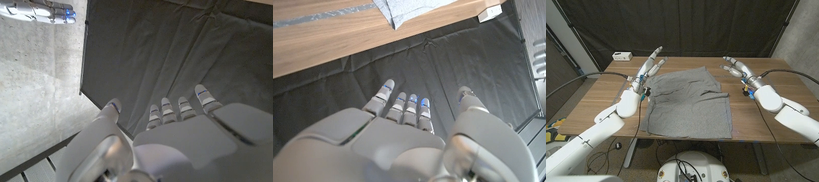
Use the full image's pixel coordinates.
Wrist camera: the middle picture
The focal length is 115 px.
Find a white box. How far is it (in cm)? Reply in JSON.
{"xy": [490, 12], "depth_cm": 74.8}
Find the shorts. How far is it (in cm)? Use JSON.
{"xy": [407, 9], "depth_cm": 34.8}
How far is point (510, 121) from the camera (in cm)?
86.2
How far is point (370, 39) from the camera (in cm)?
44.3
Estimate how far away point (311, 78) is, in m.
0.47
